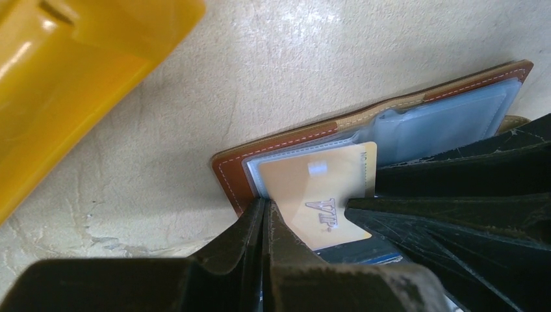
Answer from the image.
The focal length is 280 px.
side-to-side offset of the card holder near (x=230, y=172) from fingertips
Answer: left: 1.4 cm
Say whether the gold credit card is left of the gripper. Reply YES or NO.
Answer: NO
How far away does the gold credit card sit from the point where this was shot?
Answer: 13.8 cm
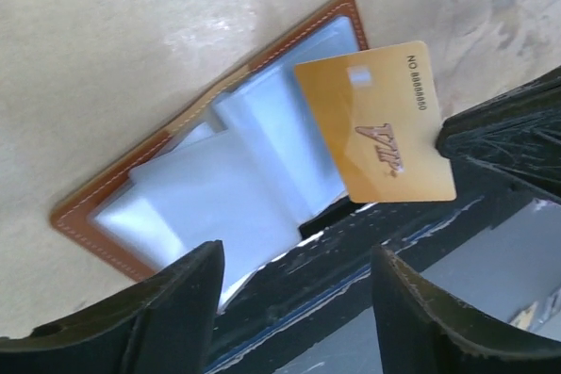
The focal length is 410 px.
side-to-side offset of the card holder near (x=112, y=200) from fingertips
Answer: left: 7.6 cm
Say whether the gold VIP card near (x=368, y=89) is left of the gripper. Reply YES or NO.
Answer: NO
How far away does the gold VIP card sit from the point where this was shot?
Answer: 16.1 cm
